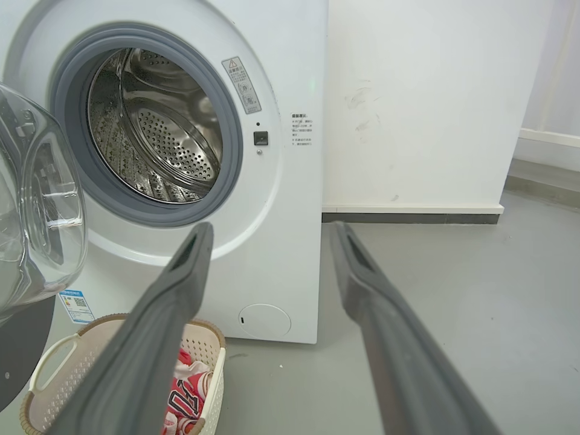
So how far away from us is the point at (92,144) in this picture in m?
0.552

Tell me the distance from the camera to the point at (556,213). [m]
1.195

Where along the depth axis is the point at (560,45), counting from the camera in m?
1.154

Can you tell me whether the point at (130,249) or the point at (316,60) is closer to the camera?
point at (316,60)

Which is closer to the camera if you compare the point at (502,227) and the point at (318,19)?
point at (318,19)

